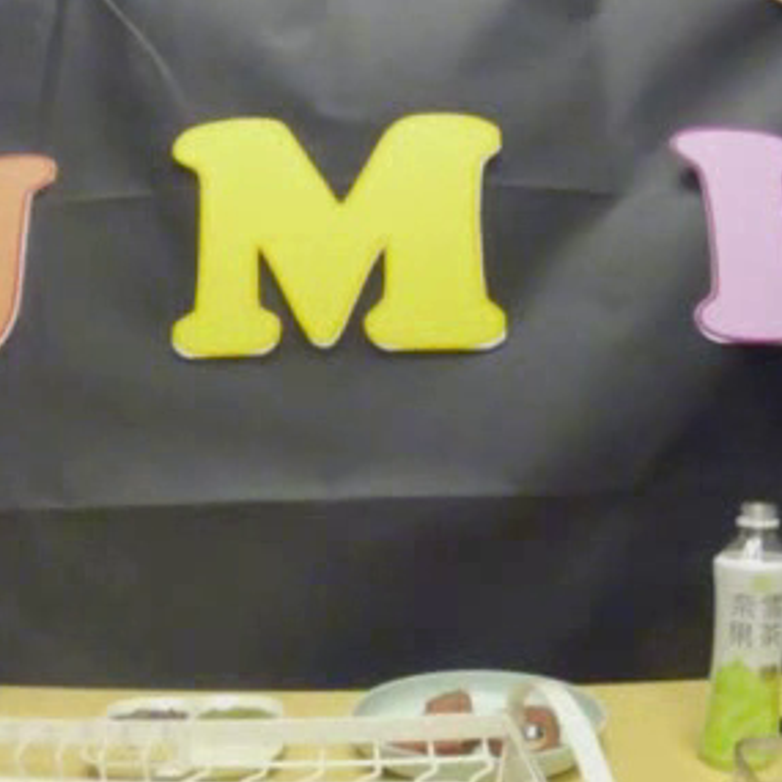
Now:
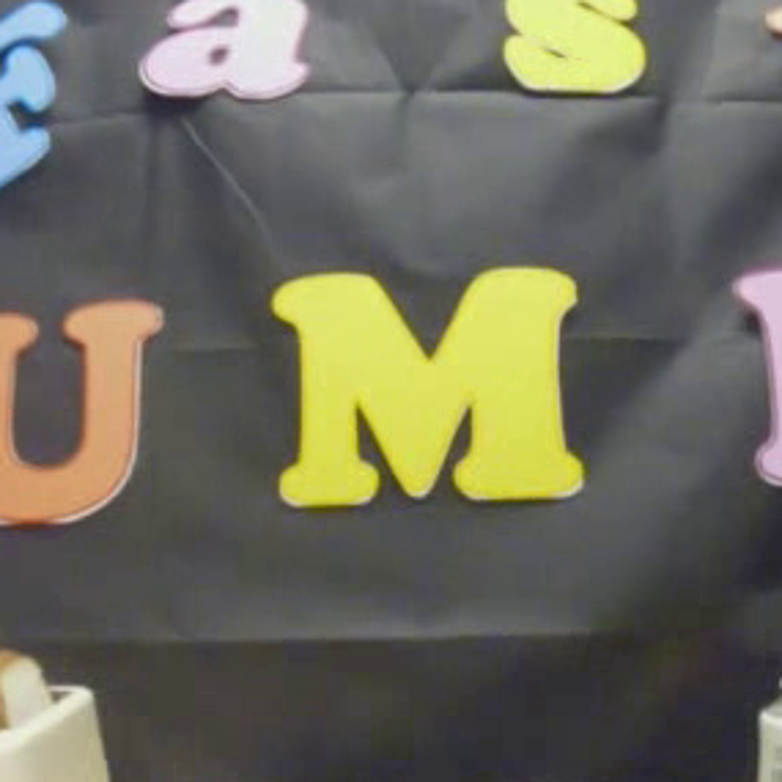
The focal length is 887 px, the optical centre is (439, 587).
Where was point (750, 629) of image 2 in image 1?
[692, 498]
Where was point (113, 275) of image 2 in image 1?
[9, 133]
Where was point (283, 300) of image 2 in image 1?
[186, 146]
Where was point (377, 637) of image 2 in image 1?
[275, 504]
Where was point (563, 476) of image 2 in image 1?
[485, 326]
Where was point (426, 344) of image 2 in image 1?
[337, 188]
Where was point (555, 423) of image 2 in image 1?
[476, 270]
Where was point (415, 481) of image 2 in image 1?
[322, 330]
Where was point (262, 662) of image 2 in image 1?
[147, 534]
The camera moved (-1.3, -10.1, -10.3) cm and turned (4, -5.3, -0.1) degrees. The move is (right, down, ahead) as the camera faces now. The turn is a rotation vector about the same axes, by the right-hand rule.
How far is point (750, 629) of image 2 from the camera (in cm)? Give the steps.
Match in image 1: (692, 498)
Lens distortion: too large to triangulate
Depth by eye ≈ 101.5 cm
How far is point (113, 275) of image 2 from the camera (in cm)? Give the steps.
Match in image 1: (9, 133)
Lens distortion: too large to triangulate
Depth by eye ≈ 95.9 cm
